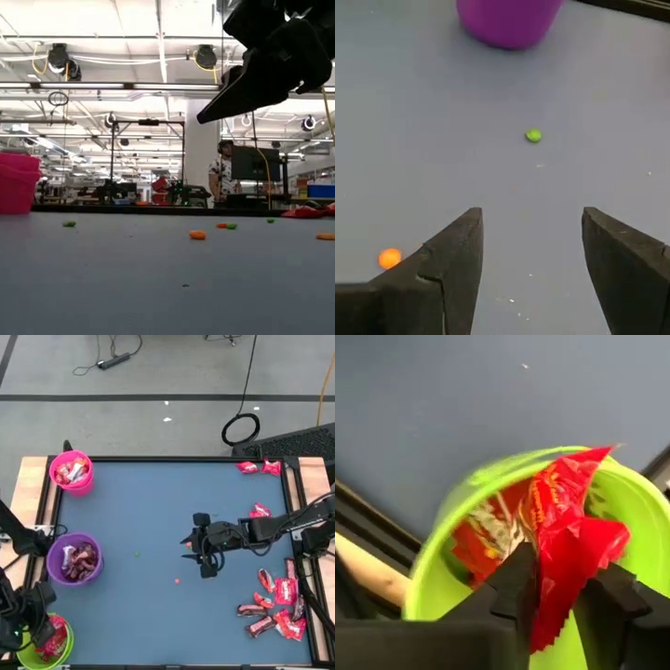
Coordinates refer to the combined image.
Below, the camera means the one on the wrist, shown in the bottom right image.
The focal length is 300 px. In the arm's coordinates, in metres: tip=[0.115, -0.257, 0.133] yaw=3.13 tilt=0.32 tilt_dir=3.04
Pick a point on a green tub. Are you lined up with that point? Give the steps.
Green tub: at (658, 530)
Where the gripper would land: (477, 466)
Offset right in the image ≈ 0.080 m
Offset up in the image ≈ -0.016 m
Image right, in the arm's axes = (cos(yaw), sin(yaw)) = (cos(3.13), sin(3.13)) = (-1.000, 0.012)
Image up, in the arm's axes = (-sin(yaw), cos(yaw)) = (-0.012, -1.000)
Move = offset right · image right + offset up · image up = 0.080 · (-1.000, 0.012) + (-0.016) · (-0.012, -1.000) = (-0.080, 0.017) m
Target = tip + move = (0.115, -0.257) + (-0.080, 0.017) = (0.035, -0.240) m
Length of the move = √((-0.080)² + 0.017²) = 0.082 m
Lined up (within 0.02 m)? 0.082 ≥ 0.02, so no
